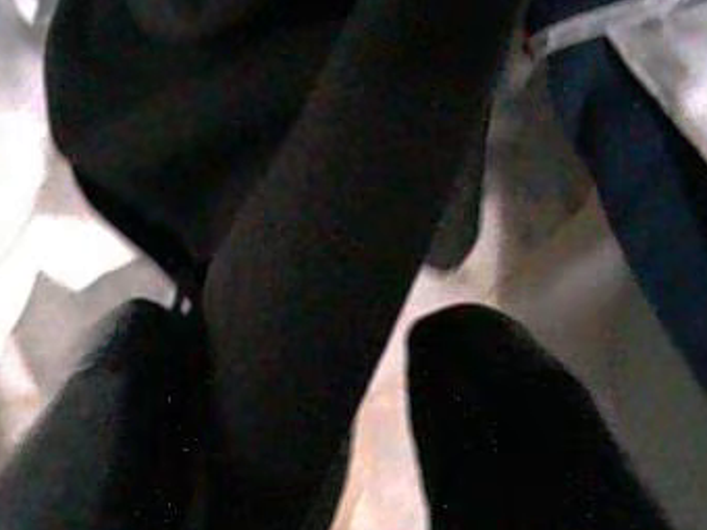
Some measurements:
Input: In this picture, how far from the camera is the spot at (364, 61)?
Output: 7.9 cm.
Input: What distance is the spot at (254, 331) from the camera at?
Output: 8.1 cm.
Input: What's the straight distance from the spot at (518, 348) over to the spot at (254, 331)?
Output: 2.5 cm.
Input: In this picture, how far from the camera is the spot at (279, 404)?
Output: 7.8 cm.
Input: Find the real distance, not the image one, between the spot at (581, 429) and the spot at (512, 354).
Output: 1.0 cm.
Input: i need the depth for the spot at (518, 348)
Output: 8.2 cm.
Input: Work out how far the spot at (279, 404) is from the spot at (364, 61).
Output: 3.3 cm.
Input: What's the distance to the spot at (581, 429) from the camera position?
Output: 7.4 cm.
